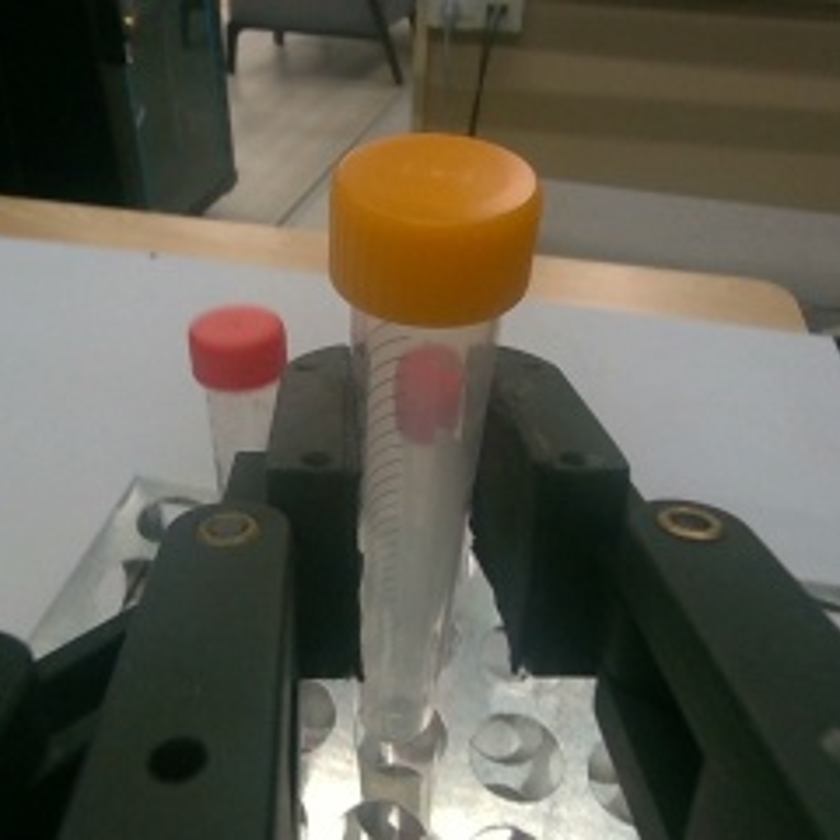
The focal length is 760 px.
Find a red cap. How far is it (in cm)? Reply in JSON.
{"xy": [239, 344], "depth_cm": 15.8}
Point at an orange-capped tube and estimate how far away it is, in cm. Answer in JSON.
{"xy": [435, 194], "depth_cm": 6.4}
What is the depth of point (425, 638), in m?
0.110
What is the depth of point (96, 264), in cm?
47.5
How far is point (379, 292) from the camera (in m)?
0.068
